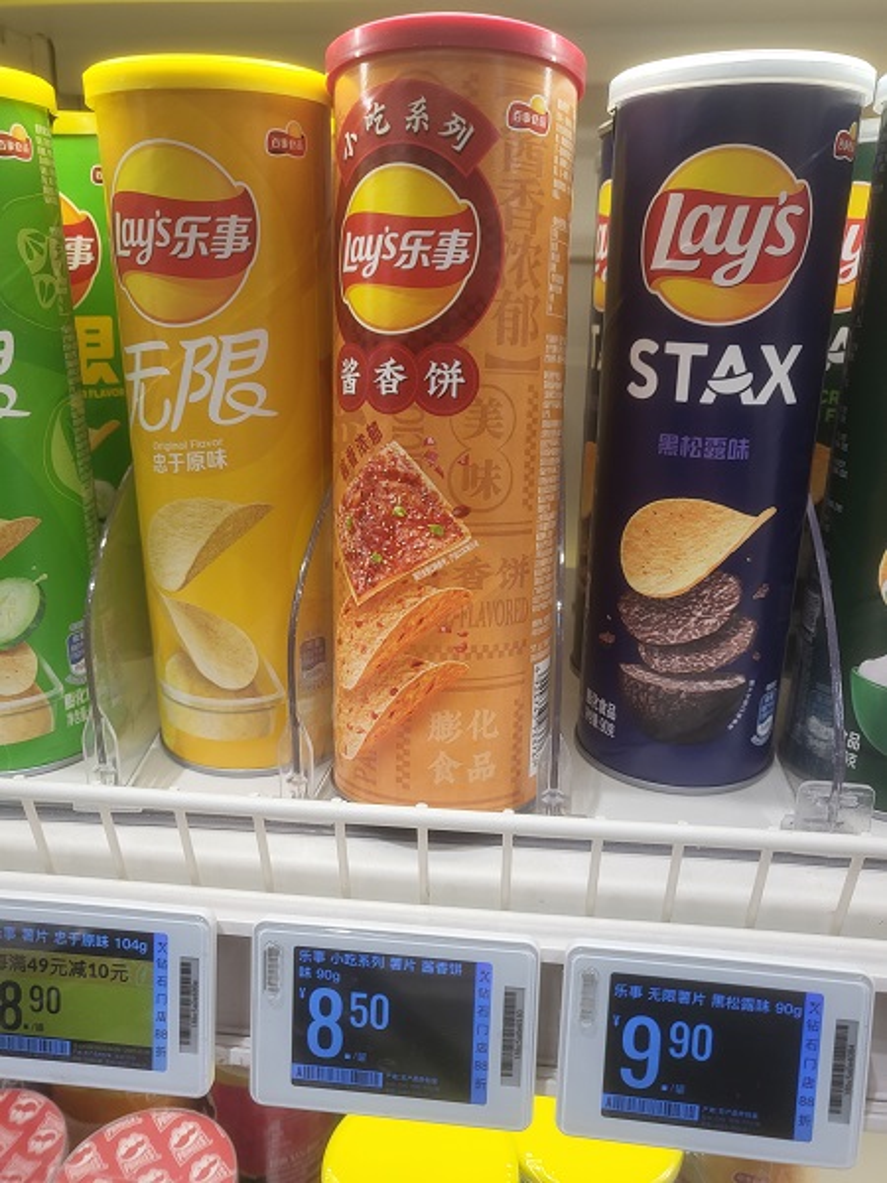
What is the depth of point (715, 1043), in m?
0.256
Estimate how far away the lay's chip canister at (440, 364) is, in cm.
29.8
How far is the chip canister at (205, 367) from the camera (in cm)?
32.7
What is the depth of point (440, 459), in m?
0.259
